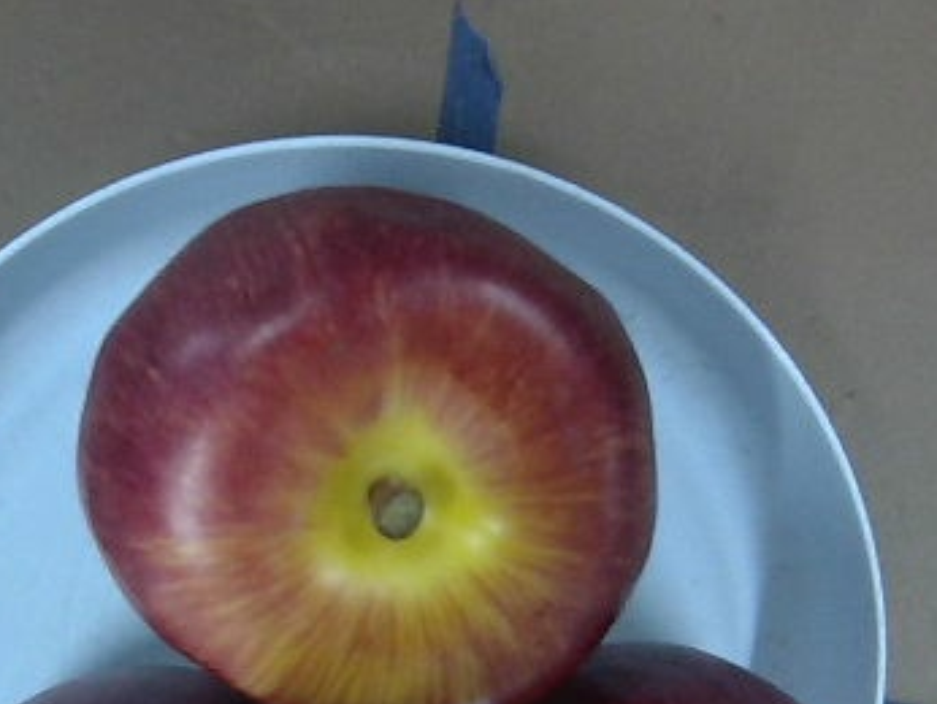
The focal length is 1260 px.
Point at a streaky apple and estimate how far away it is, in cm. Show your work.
Pixel: (366, 440)
Edge pixels: (145, 292), (606, 629)
Size in the image = √((606 - 145)² + (629 - 292)²) = 571 px
Real size ≈ 7.3 cm
Depth = focal length · real size / size in the image = 1260 · 7.3 / 571 = 16.1 cm
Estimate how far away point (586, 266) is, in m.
0.206
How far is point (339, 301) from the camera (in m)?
0.148
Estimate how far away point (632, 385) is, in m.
0.158
